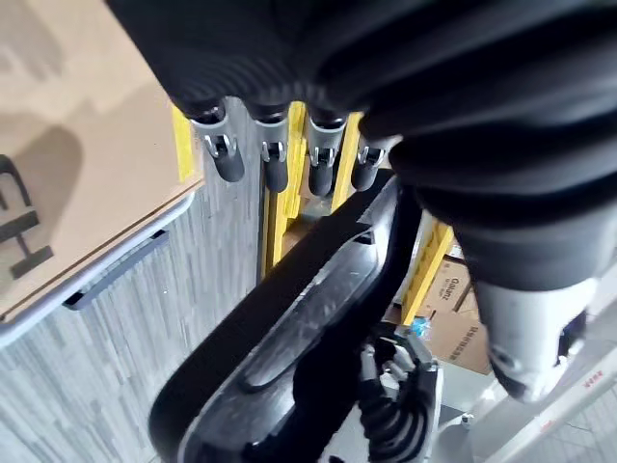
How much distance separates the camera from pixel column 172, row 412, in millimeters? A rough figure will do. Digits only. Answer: 171
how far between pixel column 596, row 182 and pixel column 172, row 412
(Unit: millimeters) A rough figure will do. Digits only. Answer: 208
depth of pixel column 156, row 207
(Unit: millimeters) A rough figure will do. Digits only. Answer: 407
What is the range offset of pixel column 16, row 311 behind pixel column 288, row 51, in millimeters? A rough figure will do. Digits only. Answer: 199
